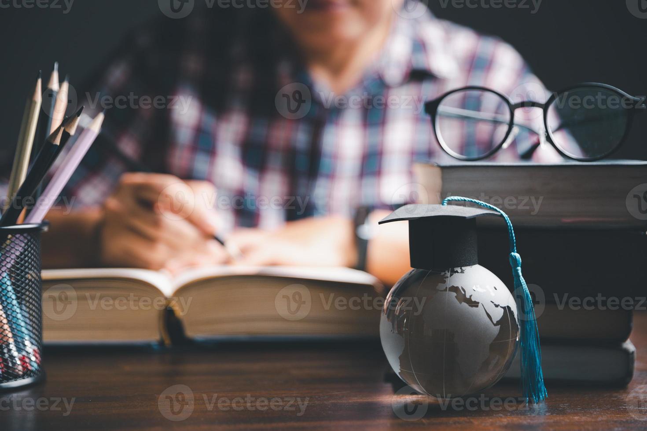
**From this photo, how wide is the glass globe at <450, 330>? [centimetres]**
6.4 centimetres

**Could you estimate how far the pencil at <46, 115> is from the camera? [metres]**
0.487 metres

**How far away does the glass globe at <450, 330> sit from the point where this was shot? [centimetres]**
40.9 centimetres

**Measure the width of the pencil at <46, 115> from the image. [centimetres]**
0.7 centimetres

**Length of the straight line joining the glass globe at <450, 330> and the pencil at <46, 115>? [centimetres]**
26.5 centimetres

